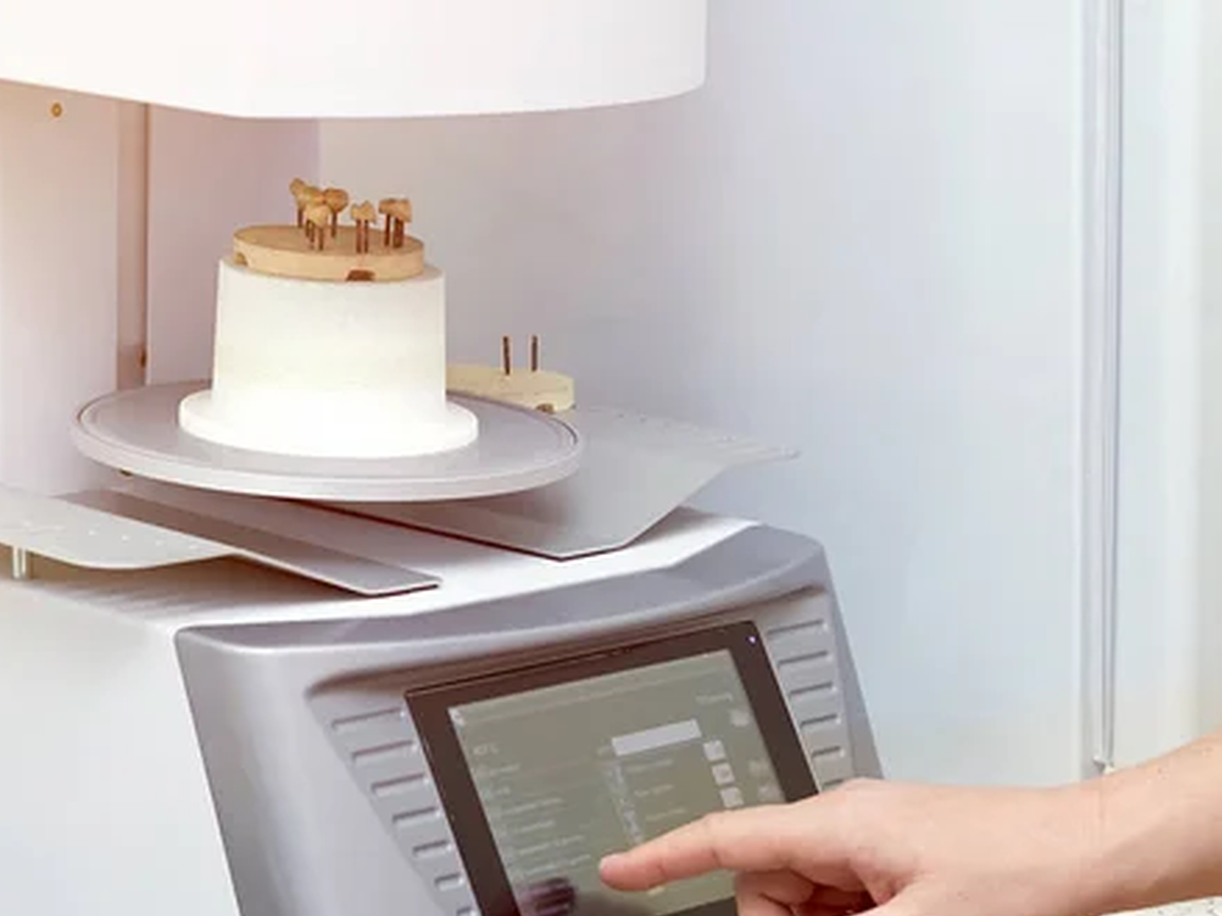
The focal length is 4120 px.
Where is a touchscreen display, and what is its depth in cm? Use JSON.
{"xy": [605, 792], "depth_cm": 159.5}
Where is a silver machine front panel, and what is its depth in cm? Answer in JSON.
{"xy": [424, 822], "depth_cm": 154.4}
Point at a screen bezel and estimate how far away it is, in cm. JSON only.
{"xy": [485, 850], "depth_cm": 155.6}
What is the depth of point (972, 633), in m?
1.800
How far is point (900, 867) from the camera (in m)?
1.506
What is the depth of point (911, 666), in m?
1.828
